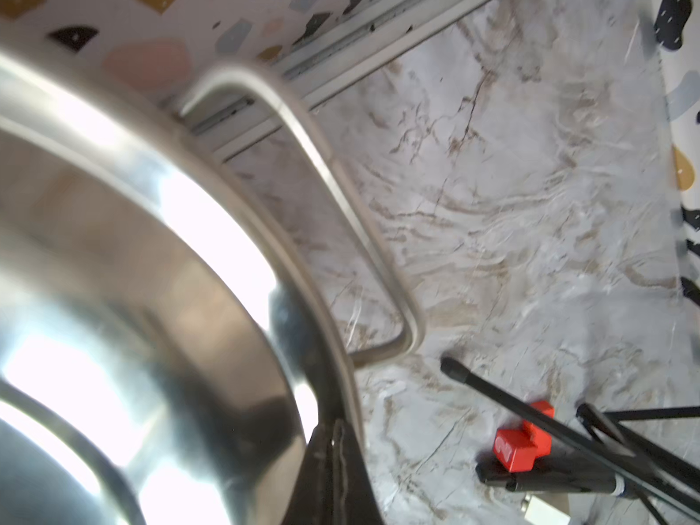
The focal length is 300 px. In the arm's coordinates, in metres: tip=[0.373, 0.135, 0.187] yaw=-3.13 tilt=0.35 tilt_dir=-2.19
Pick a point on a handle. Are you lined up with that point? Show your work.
Handle: pixel (241, 77)
Going straight down, the gripper lands at: (294, 292)
Gap right in the picture: about -0.023 m
Gap up in the picture: about 0.096 m
Picture right, in the arm's axes = (cos(yaw), sin(yaw)) = (cos(-3.13), sin(-3.13)) = (-1.000, -0.012)
Picture up, in the arm's axes = (-sin(yaw), cos(yaw)) = (0.012, -1.000)
Move = gap right * picture right + gap up * picture up = -0.023 * (-1.000, -0.012) + 0.096 * (0.012, -1.000) = (0.024, -0.096) m
New position = tip + move = (0.373, 0.135) + (0.024, -0.096) = (0.397, 0.039) m
Distance to move = sqrt(0.024^2 + (-0.096)^2) = 0.099 m
Lined up (within 0.02 m)? 0.099 >= 0.02, so no
